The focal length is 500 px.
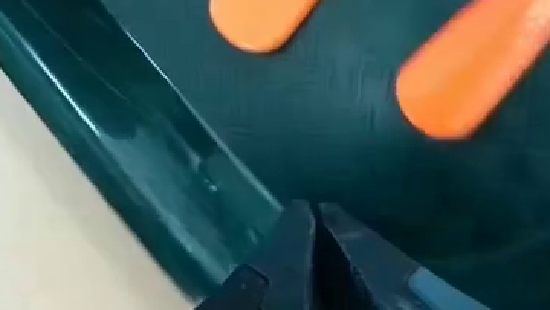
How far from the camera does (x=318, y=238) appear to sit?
92mm

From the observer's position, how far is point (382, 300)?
6.4 centimetres

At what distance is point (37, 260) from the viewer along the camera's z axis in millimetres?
155

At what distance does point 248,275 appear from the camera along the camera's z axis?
7.1cm

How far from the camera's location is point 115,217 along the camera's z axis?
14.0cm

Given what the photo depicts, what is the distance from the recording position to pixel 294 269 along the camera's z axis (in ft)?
0.239

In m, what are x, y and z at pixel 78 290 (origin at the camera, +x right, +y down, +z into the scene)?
(-0.060, 0.041, 0.150)

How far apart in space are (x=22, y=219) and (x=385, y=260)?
125 millimetres

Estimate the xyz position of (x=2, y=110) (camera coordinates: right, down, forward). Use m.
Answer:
(-0.084, -0.014, 0.151)

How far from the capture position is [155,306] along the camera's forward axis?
0.458 ft

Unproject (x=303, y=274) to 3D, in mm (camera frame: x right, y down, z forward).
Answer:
(4, 17, 72)

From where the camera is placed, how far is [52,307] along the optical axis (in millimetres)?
156

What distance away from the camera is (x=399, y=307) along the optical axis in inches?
2.43
